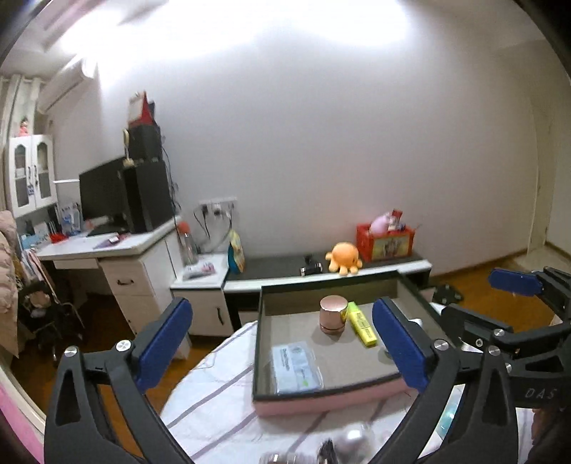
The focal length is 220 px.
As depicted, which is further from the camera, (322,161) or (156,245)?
(322,161)

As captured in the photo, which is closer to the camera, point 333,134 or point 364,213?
point 333,134

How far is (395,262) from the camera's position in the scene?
112.1 centimetres

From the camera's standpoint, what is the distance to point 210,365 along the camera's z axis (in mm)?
283

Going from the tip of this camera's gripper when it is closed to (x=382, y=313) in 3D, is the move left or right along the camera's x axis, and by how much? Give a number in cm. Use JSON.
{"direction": "right", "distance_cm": 5.1}

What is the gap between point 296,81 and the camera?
105.9 centimetres

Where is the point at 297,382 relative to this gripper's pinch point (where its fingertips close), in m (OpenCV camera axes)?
(0.021, 0.144, 0.091)

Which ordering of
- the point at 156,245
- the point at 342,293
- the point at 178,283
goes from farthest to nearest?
the point at 178,283 > the point at 156,245 > the point at 342,293

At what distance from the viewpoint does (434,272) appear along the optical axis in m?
1.467

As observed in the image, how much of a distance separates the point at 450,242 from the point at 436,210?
0.350 meters

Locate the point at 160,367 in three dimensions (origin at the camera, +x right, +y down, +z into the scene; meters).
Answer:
(-0.050, 0.055, 0.069)

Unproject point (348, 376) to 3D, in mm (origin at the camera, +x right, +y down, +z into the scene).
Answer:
(94, 194, 244)

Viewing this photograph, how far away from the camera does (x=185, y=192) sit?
1258 millimetres

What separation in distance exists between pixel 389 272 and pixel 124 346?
43.9cm

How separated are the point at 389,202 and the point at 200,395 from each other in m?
1.414

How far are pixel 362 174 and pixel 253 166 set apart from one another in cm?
65.0

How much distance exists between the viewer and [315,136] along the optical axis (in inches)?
46.05

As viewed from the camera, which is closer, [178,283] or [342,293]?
[342,293]

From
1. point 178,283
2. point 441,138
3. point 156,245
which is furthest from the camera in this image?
point 441,138

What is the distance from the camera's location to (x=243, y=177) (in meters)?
1.238

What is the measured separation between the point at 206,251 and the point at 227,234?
19.3 cm

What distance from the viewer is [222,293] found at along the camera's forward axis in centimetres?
103.3

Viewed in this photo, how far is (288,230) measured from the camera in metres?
1.342

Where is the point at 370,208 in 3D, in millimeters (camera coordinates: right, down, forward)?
(575, -166, 1307)

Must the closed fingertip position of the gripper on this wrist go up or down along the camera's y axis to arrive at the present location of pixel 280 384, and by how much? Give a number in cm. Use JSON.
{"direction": "down", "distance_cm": 14.5}

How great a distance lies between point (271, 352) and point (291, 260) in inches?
40.84

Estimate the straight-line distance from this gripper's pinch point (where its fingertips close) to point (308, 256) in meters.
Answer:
1.153
